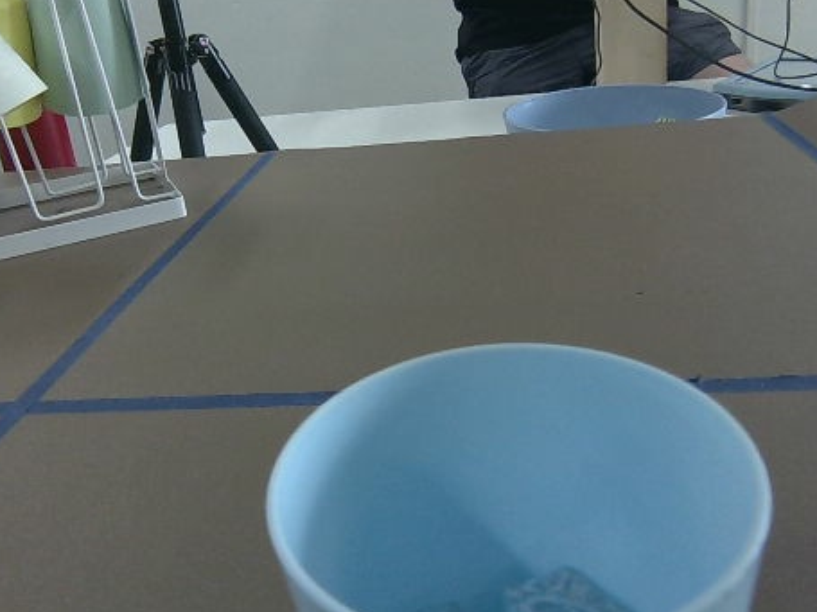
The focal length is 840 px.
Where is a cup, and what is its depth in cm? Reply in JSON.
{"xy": [476, 471], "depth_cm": 17.6}
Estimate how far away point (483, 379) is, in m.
0.17
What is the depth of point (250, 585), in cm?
23.4
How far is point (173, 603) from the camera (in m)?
0.23
